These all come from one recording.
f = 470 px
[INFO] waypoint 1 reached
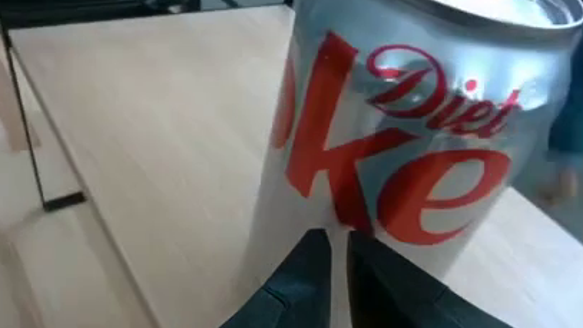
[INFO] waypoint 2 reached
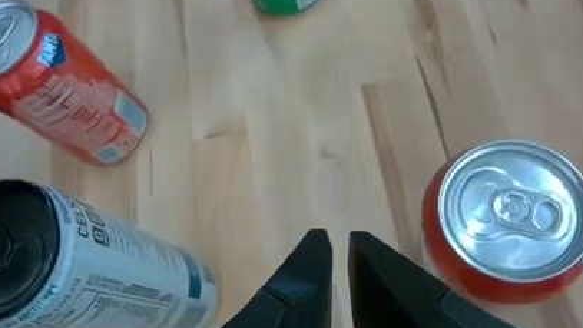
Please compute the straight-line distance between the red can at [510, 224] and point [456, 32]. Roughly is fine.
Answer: ~21 centimetres
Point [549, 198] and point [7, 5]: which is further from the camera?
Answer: point [7, 5]
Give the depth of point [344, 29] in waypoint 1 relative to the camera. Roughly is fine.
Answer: ~11 centimetres
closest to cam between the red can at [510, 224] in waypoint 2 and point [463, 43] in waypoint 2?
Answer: the red can at [510, 224] in waypoint 2
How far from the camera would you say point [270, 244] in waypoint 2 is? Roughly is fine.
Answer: ~31 centimetres
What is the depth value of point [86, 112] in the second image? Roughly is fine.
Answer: ~30 centimetres
